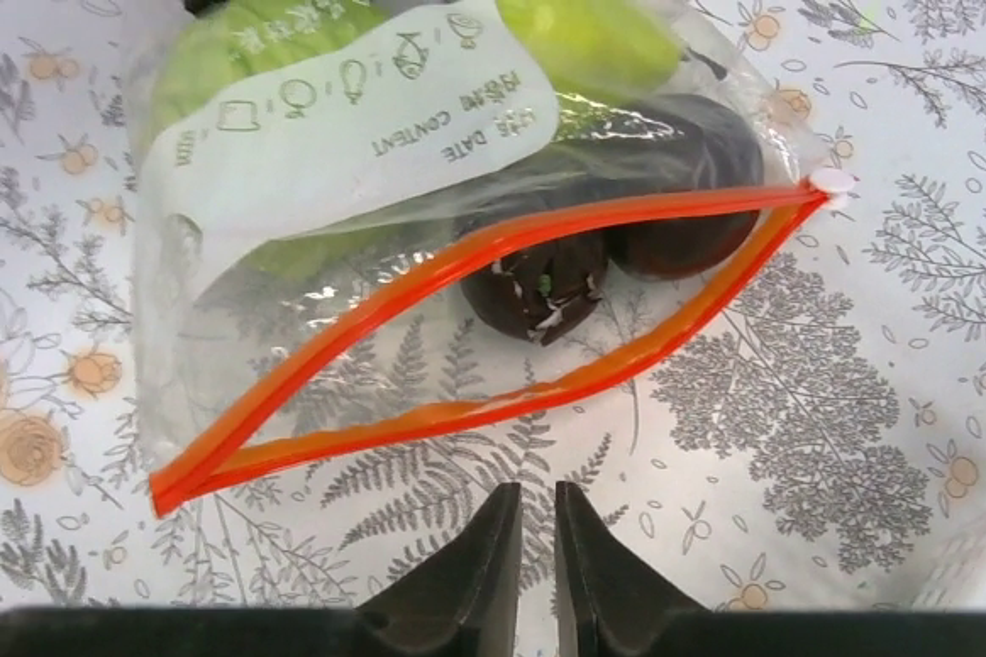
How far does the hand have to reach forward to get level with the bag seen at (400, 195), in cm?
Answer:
8.0
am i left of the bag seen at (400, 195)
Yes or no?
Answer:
no
